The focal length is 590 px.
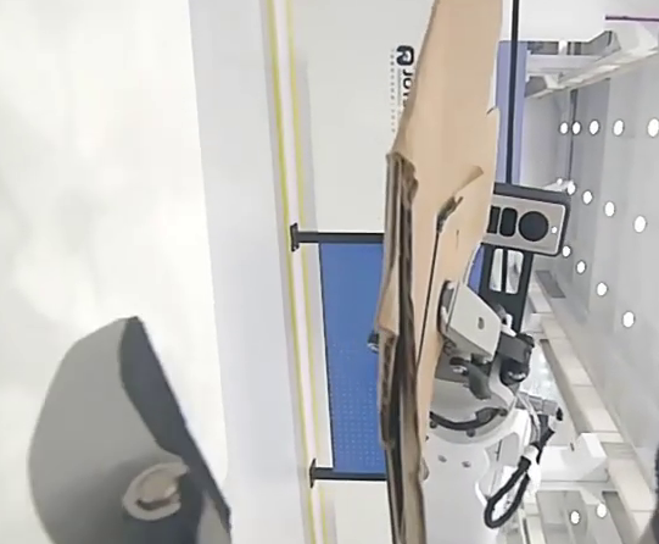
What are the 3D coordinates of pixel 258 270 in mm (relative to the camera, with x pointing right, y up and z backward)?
(-315, 3, -2784)

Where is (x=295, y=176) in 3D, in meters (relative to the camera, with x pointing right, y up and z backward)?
(-0.170, 0.496, -3.242)

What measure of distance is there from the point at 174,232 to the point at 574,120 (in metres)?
7.96

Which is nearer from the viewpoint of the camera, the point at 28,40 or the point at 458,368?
the point at 458,368

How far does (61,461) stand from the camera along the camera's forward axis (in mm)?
92

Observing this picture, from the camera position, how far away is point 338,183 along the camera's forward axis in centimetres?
321.2

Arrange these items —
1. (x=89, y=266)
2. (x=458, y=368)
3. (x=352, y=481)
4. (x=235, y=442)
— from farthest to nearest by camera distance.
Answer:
(x=352, y=481) > (x=235, y=442) > (x=89, y=266) > (x=458, y=368)

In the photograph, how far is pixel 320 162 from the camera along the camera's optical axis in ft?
10.53

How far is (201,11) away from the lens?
86.50 inches

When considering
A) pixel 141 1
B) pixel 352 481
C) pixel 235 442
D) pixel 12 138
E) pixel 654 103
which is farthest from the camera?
pixel 654 103

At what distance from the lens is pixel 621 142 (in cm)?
718.4

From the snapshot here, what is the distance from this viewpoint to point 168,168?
589 mm

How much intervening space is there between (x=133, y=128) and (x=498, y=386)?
1.252 ft

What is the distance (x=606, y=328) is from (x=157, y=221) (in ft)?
25.01

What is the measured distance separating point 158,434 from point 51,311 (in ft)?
1.18

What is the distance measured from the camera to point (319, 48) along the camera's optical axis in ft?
10.07

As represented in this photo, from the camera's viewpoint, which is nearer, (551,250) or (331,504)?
(551,250)

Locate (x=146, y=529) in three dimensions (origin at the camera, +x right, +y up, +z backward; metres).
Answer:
(-0.025, -0.035, -0.081)

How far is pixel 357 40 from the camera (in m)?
3.02

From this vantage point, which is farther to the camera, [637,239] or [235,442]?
[637,239]

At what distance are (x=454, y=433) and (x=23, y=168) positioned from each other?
30.8 centimetres

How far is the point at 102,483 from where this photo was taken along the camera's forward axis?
9.0cm

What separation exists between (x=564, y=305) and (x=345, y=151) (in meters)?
5.79
